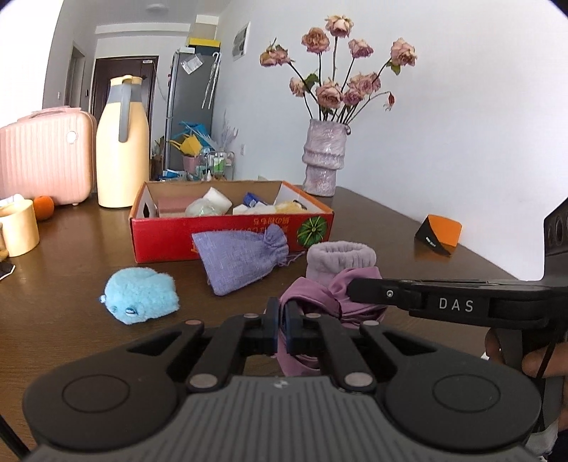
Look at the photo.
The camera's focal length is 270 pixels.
(1) Suppose a robot labels objects in order along a horizontal pass, and the lavender pouch gets an earlier label than the blue plush. Did it start at the left or right?
Solution: Right
(2) Which piece, left or right, would the blue plush land in if the picture were sliced top to bottom at a point between the lavender pouch and the blue plush?
Solution: Left
(3) With pixel columns counted from the left edge, is the centre column minus the red box at <171, 240>'s column negative or positive?
Solution: Positive
(4) If an object at the centre and the red box at <171, 240> were listed from right to left, would the red box at <171, 240> be listed before or after the centre object?
Solution: After
